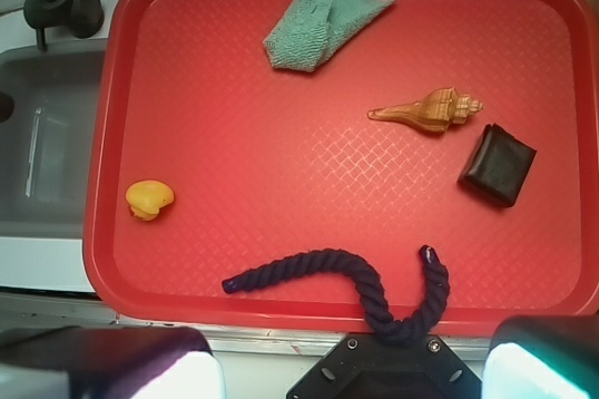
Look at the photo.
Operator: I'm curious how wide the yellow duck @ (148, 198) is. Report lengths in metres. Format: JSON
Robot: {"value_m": 0.033}
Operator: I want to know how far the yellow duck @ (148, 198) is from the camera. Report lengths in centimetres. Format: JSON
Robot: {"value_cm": 28.3}
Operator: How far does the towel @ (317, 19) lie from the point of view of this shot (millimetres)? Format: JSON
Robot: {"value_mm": 302}
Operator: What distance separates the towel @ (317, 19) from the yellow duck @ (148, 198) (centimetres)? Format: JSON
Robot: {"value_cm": 20.1}
